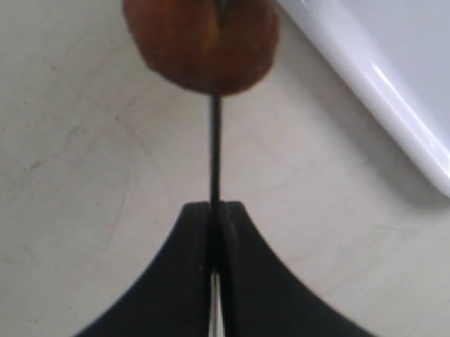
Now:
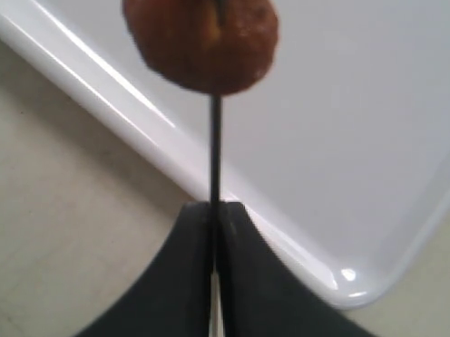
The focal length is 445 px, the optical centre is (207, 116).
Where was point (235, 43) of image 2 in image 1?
moved
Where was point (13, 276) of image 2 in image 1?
[149, 107]
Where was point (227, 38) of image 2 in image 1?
moved
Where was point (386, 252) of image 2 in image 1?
out of view
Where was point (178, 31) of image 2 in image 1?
moved
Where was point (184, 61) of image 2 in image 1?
moved
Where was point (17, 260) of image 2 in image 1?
[154, 93]
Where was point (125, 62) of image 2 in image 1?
out of view
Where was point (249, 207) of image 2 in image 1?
[382, 79]
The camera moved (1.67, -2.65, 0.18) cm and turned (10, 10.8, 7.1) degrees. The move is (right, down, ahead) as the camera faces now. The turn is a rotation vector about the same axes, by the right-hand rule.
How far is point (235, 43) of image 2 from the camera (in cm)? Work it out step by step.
Same point in image 1: it moved, so can't triangulate
Estimated depth ~ 8.8 cm
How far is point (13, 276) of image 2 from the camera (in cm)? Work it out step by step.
Same point in image 1: (149, 107)
Lens distortion: small
Without the rotation = (149, 107) rotated by (-10, -10.8, -7.1) degrees = (63, 200)
Disparity in y = 200 - 276 = -76 px
Pixels from centre = 200 - 116 = 84 px
Depth = (focal length * move down - pixels from centre * move ahead) / disparity = (445 * (-2.65) - 84 * 0.18) / (-76) = (-1179.25 - 15.12) / (-76) = -1194.37 / (-76) = 15.7 cm
